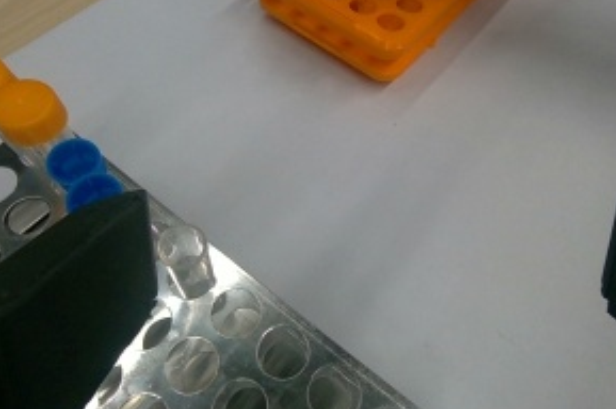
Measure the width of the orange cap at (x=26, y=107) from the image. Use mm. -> Something like 22 millimeters.
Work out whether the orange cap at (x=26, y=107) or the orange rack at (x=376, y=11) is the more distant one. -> The more distant is the orange rack.
